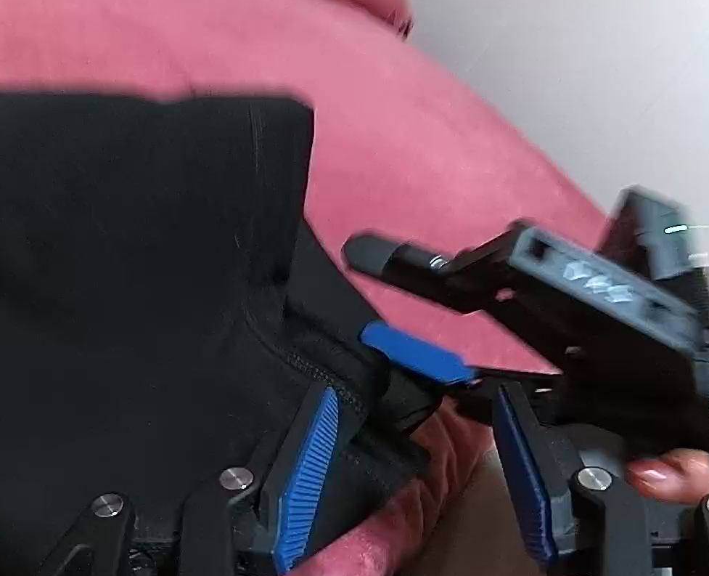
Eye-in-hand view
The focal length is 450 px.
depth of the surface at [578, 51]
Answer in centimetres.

roughly 165.9 cm

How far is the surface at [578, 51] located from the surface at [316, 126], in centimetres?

roughly 180.1 cm

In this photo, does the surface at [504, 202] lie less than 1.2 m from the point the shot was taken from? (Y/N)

Y

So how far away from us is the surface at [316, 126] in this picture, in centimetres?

roughly 51.2 cm

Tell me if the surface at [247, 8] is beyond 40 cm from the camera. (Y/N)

Y

